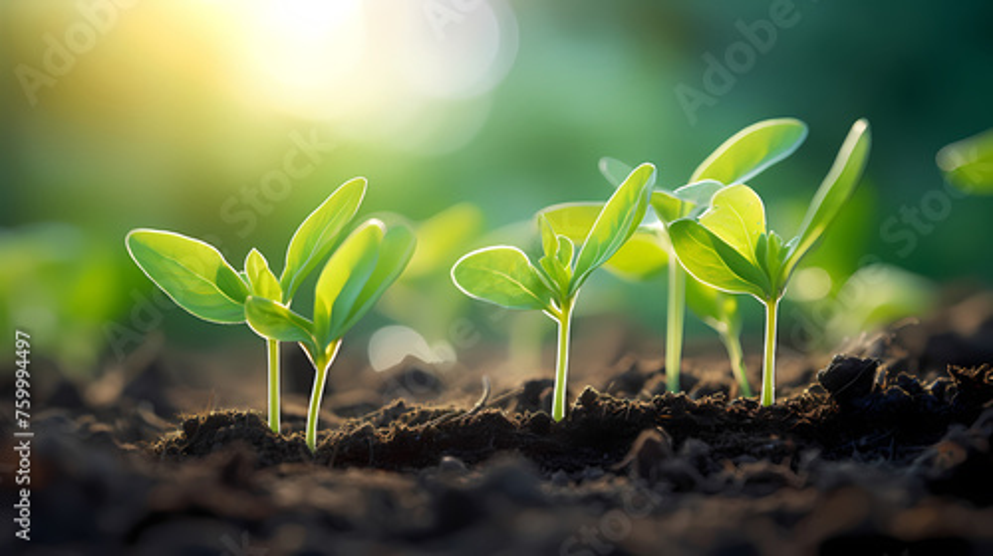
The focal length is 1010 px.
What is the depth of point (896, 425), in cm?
17.2
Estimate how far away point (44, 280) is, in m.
0.297
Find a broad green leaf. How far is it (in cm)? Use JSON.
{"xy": [831, 193], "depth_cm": 17.7}
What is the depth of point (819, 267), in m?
0.301
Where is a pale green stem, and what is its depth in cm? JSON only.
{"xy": [674, 324], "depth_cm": 20.2}
